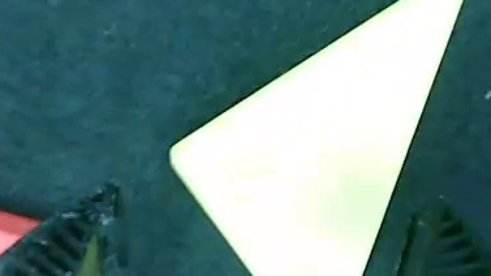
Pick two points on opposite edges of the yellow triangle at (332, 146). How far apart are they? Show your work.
Actual size ~ 4.1 cm
Endpoints: (229, 108), (399, 171)
Size in pixels = sqrt((399 - 229)**2 + (171 - 108)**2) = 181 px
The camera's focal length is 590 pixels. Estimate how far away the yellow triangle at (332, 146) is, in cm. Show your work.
Distance = focal length * actual size / size in pixels = 590 * 4.1 / 181 = 13.4 cm
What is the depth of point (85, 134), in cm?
12.9
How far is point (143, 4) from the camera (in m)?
0.118
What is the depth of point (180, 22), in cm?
11.9
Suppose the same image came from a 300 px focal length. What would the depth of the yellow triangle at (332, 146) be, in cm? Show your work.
Distance = focal length * actual size / size in pixels = 300 * 4.1 / 181 = 6.8 cm
